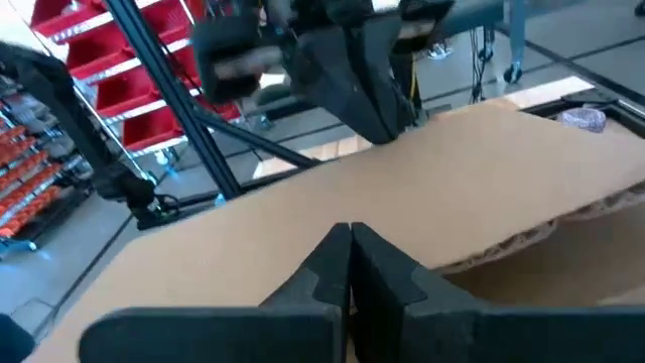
Tell me the distance from the viewpoint to the spot at <69, 49>. I need it in m. Format: JSON
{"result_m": 2.45}

Tell me the distance from the viewpoint to the spot at <50, 304>. I need it in m. Format: JSON
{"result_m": 2.17}

Tell me the distance from the viewpoint to the spot at <232, 33>. I need it in m. Format: JSON
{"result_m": 0.19}

Tell me the distance from the viewpoint to the spot at <80, 67>. I need it in m. Format: JSON
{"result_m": 2.45}

Tell me the distance from the viewpoint to the spot at <355, 305>. I need it in m. Format: JSON
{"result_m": 0.09}

Tell me the distance from the viewpoint to the spot at <104, 32>. I need it in m. Format: JSON
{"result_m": 2.43}

